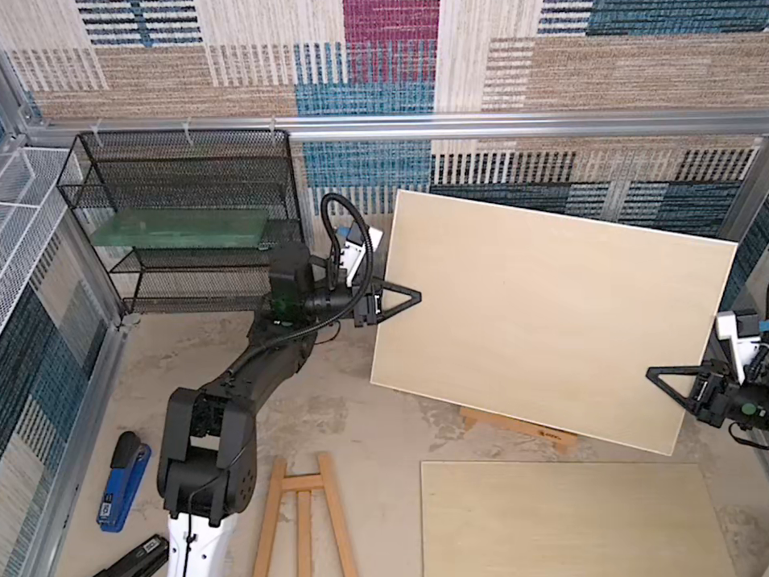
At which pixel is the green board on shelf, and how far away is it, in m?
(128, 226), 1.003 m
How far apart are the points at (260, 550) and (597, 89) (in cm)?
86.2
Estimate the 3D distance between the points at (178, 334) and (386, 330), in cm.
48.4
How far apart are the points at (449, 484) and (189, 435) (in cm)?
46.8
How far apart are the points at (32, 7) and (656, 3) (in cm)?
85.0
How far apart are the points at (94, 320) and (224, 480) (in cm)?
72.8
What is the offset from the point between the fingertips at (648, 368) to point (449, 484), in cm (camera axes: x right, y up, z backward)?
-25.8, -18.8, -14.0
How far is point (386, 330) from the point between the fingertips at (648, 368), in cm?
37.7
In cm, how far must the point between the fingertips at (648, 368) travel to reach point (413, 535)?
41.6
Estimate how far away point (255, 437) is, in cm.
66.5
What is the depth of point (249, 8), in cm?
83.0
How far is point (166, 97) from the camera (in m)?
0.927
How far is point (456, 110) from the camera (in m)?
0.965
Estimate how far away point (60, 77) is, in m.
0.902
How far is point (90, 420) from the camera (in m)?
1.103
